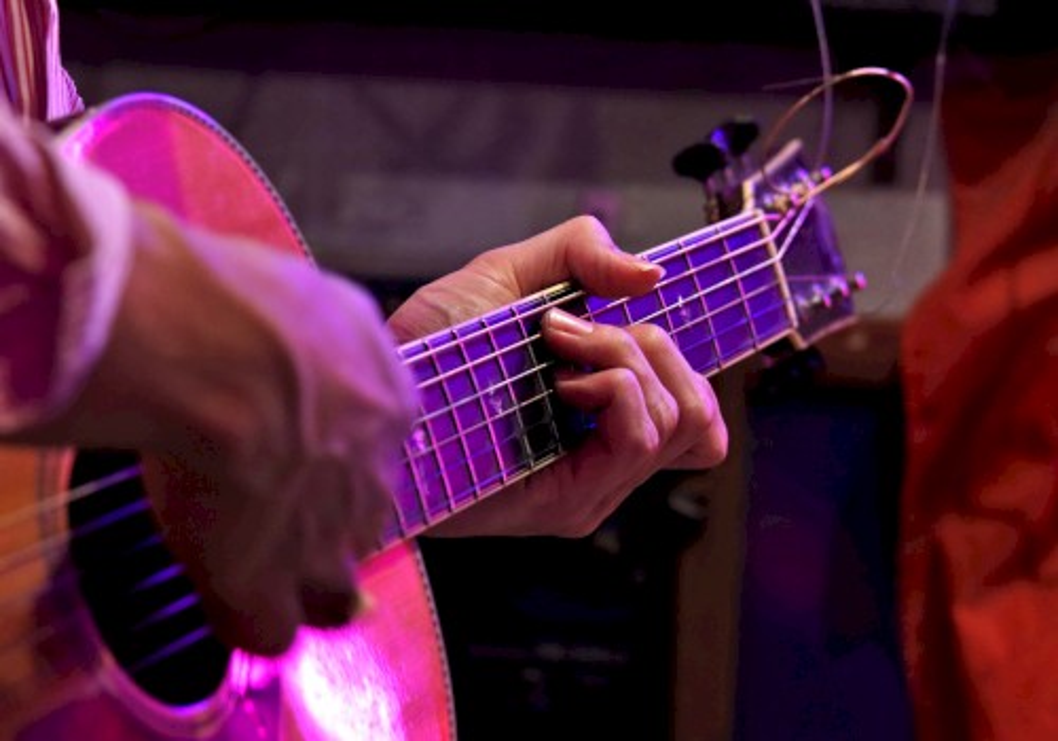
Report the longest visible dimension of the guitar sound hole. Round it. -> 10 centimetres
